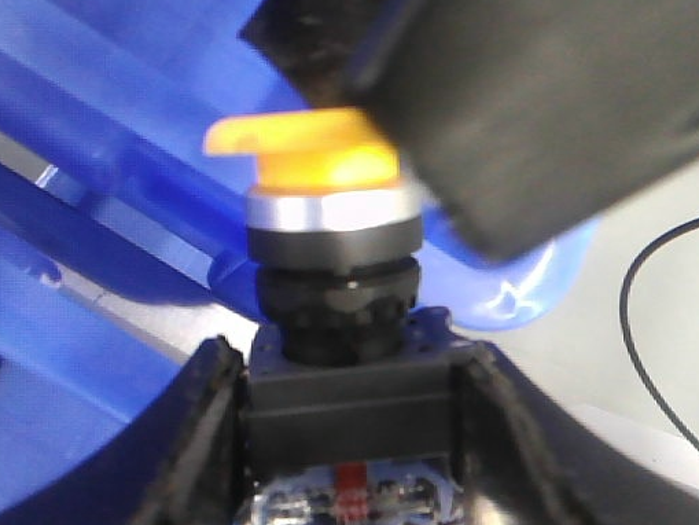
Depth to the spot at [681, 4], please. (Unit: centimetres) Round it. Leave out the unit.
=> 6
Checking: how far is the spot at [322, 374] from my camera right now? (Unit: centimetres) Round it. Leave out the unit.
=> 11
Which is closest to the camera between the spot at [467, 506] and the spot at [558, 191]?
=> spot at [558, 191]
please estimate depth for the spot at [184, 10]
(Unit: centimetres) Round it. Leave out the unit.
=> 31
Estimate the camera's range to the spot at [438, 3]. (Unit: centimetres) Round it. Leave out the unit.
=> 7
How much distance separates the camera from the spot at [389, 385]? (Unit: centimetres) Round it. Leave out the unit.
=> 11
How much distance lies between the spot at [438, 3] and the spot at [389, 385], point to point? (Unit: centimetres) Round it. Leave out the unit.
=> 6
